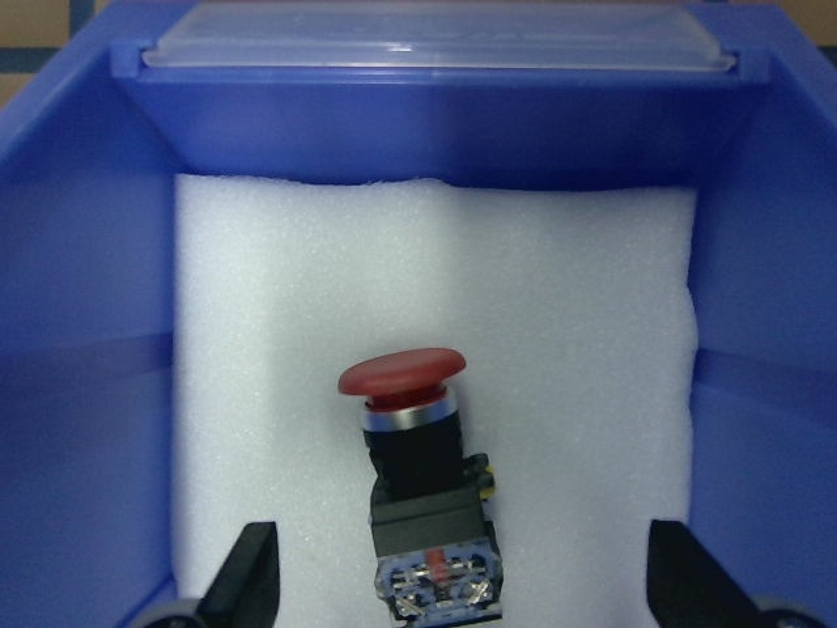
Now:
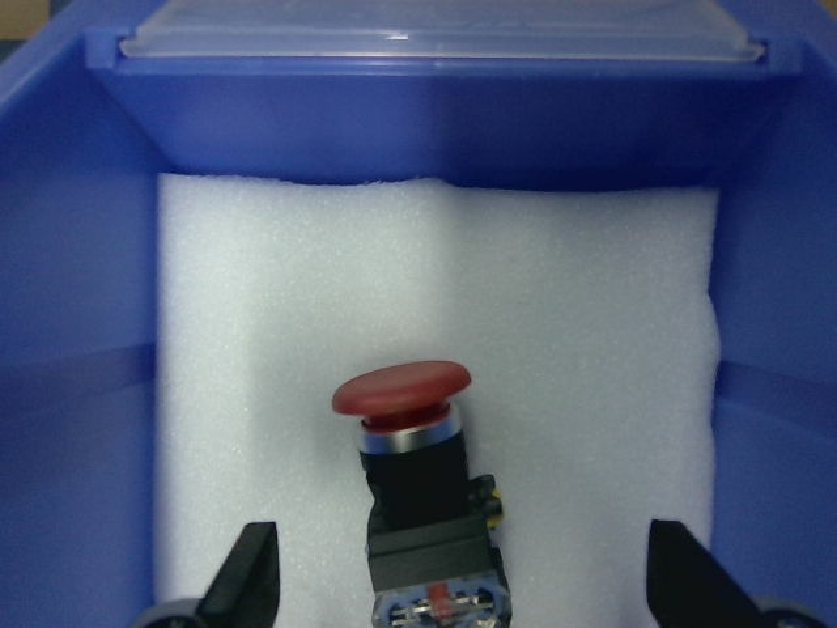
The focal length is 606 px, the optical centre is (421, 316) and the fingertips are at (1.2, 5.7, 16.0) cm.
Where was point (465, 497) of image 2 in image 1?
[460, 473]
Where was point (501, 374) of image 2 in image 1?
[494, 361]
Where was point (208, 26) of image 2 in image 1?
[223, 39]
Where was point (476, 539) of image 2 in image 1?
[470, 509]
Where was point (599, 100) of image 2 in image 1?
[586, 106]
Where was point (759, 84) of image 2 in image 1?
[731, 92]
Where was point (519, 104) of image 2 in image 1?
[511, 110]
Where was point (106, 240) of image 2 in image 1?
[129, 235]
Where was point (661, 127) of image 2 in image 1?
[642, 131]
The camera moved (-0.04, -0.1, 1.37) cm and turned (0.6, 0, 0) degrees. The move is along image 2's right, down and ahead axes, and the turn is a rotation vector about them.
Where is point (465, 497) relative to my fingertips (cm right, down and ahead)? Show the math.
Same point in image 1: (460, 473)
Lens distortion: small
With the camera's turn undone = (460, 473) rotated by (-0.6, 0, 0) degrees = (460, 480)
Shift in y = 480 - 497 = -17 px
Pixels from centre = 480 - 316 = 164 px
Depth = (focal length × move down - pixels from centre × move ahead) / shift = (606 × (-0.1) - 164 × 1.37) / (-17) = (-60.6 - 224.68) / (-17) = -285.28 / (-17) = 16.8 cm
Right of the camera = (x - centre x) × depth / focal length = (465 - 421) × 16.8 / 606 = 1.2 cm
Down from the camera = (y - centre y) × depth / focal length = (497 - 316) × 16.8 / 606 = 5.0 cm
From the fingertips = (right, down, depth) - fingertips = (1.2, 5.0, 16.8) - (1.2, 5.7, 16.0) = (0.0, -0.7, 0.8) cm
Between the fingers? maybe
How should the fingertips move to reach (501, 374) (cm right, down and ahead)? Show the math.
Same point in image 1: (494, 361)
Lens distortion: small
With the camera's turn undone = (494, 361) rotated by (-0.6, 0, 0) degrees = (494, 367)
Shift in x = 494 - 501 = -7 px, too small to triangulate
Depth ≈ 18.5 cm
Right of the camera = (x - centre x) × depth / focal length = (501 - 421) × 18.5 / 606 = 2.4 cm
Down from the camera = (y - centre y) × depth / focal length = (374 - 316) × 18.5 / 606 = 1.8 cm
From the fingertips = (right, down, depth) - fingertips = (2.4, 1.8, 18.5) - (1.2, 5.7, 16.0) = (1.2, -3.9, 2.5) cm
Between the fingers? no
